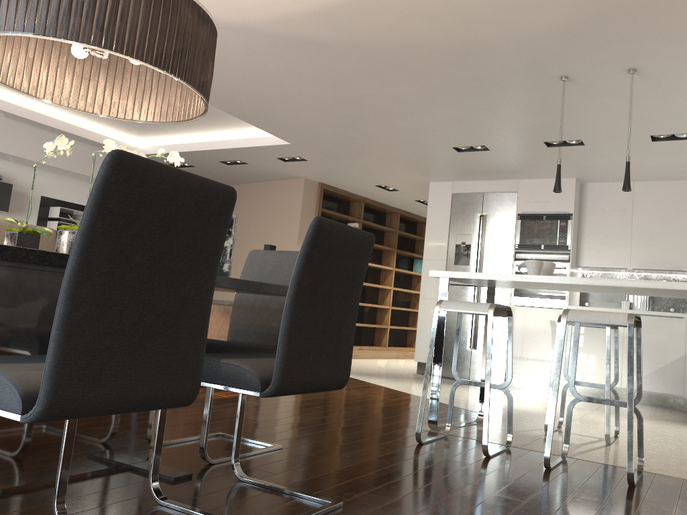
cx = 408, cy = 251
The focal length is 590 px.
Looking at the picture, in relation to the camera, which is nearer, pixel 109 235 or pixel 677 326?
pixel 109 235

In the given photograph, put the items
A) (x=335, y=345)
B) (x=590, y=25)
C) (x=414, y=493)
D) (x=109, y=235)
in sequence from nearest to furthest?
1. (x=109, y=235)
2. (x=335, y=345)
3. (x=414, y=493)
4. (x=590, y=25)

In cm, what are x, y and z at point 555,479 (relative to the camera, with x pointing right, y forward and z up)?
(68, 274, -106)

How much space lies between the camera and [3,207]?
21.6 feet

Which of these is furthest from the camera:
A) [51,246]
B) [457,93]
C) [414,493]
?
[457,93]

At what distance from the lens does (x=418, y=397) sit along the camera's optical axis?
17.1 feet

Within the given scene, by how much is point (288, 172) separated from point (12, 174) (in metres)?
3.24

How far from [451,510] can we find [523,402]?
11.6 ft

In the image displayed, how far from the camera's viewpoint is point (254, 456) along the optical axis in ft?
8.68

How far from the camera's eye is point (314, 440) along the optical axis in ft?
10.1

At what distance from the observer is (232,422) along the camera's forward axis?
3.37 m

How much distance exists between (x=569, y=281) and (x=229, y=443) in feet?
6.64

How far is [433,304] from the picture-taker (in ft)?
24.7

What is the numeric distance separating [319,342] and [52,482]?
3.52ft

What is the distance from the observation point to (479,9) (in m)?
3.45

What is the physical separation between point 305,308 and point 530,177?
5650 millimetres

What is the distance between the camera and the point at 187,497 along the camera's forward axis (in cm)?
201

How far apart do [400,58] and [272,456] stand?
280cm

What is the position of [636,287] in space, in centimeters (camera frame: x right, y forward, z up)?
(125, 324, -20)

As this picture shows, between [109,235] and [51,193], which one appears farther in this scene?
[51,193]

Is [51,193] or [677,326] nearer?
[677,326]

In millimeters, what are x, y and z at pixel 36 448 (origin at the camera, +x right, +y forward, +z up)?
(-1245, 1975, -658)

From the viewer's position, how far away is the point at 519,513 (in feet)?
7.11
